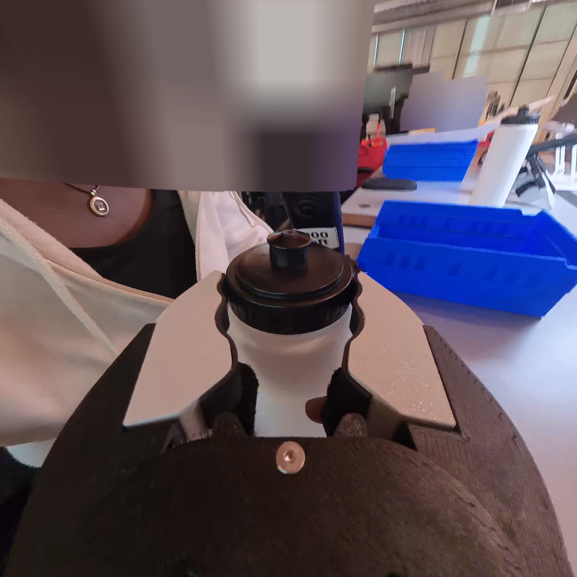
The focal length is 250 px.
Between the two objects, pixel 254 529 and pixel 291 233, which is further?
pixel 291 233

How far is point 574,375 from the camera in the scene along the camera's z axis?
0.946 ft

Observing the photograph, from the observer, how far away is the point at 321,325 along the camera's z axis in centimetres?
11.4

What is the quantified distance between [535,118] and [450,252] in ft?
1.444

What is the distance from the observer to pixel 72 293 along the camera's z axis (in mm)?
197

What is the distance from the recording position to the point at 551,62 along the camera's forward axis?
425.1 cm

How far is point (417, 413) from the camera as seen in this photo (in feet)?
0.205

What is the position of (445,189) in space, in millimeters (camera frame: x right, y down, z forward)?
(535, -337, 832)

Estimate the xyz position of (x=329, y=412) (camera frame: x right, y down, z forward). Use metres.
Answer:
(0.037, 0.110, 0.217)

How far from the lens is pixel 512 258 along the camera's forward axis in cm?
32.6

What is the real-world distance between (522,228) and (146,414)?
25.39 inches

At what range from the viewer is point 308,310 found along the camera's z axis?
0.352 feet

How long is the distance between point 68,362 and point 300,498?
0.249 metres

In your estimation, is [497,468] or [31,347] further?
[31,347]

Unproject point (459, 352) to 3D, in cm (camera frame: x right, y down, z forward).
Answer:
(22.9, 8.5, 32.5)

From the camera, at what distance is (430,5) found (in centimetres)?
422.2

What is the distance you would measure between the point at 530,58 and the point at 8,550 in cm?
763.6

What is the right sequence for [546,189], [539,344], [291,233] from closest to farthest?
1. [291,233]
2. [539,344]
3. [546,189]

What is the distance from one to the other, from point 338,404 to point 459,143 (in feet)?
3.294

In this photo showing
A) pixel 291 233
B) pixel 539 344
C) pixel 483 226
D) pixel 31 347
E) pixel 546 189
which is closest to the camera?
pixel 291 233

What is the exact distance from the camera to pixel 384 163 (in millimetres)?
951

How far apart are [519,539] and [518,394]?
0.325 meters
